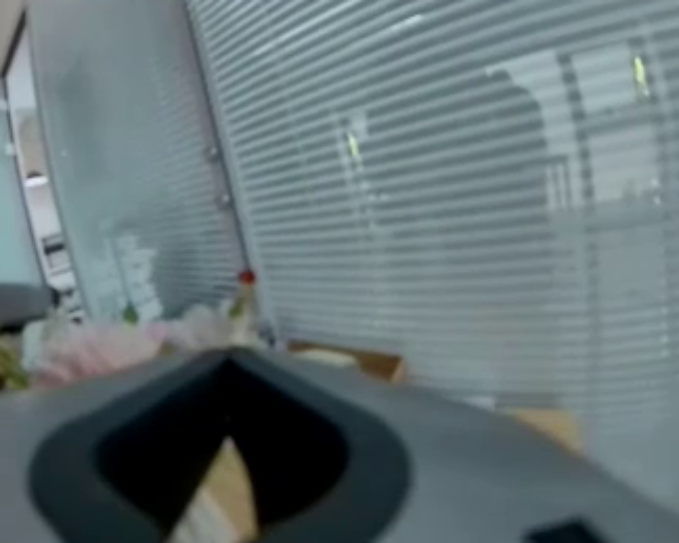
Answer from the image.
Q1. What depth does the camera see the spot at x=338, y=149 at?
A1. It's roughly 47.2cm from the lens.

Q2. How far does the camera sit from the spot at x=202, y=93?
A2. Maybe 49.6cm.

Q3. Is distance camera to the spot at x=378, y=242 smaller than 40cm?
A3. no

Q4. In this image, which is closer: the spot at x=390, y=51 or the spot at x=95, y=179?
A4. It looks like the spot at x=390, y=51 is nearer.

Q5. Is the spot at x=501, y=141 more than 90cm from where the picture was taken?
A5. no

Q6. how far apart the spot at x=506, y=300 and the spot at x=378, y=242
A6. It's about 19.7cm.

